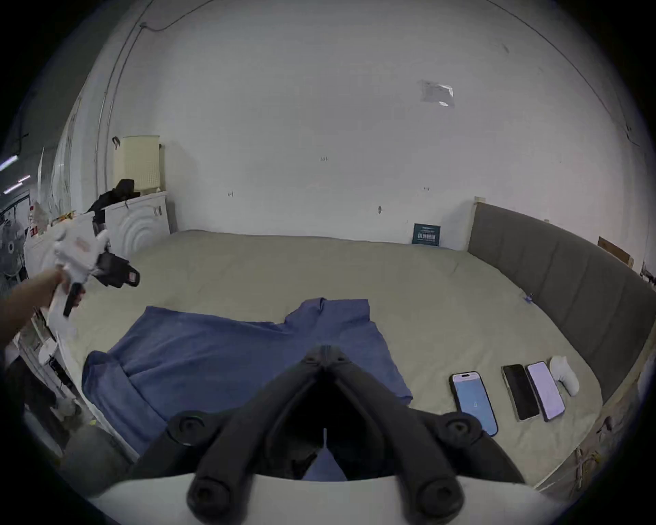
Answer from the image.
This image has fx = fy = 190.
Q1. farther from camera: pixel (374, 391) or pixel (424, 257)? Format: JSON
A1. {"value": "pixel (424, 257)"}

Q2. Depth check: which is nearer the camera, pixel (358, 193) or pixel (494, 236)? Format: JSON
A2. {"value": "pixel (494, 236)"}

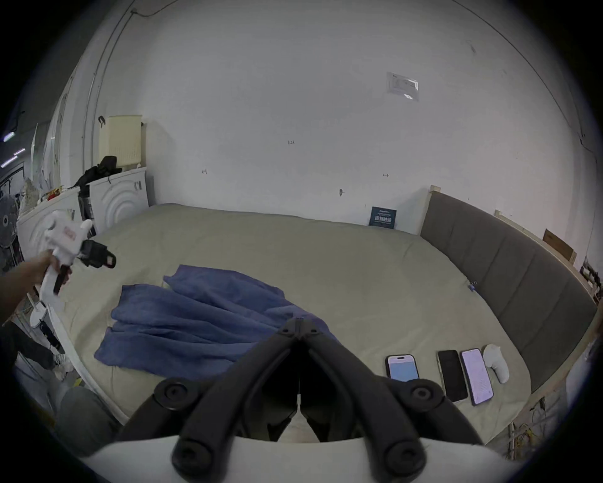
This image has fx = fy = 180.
Q3. farther from camera: pixel (375, 329) or pixel (196, 140)? Format: JSON
A3. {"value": "pixel (196, 140)"}

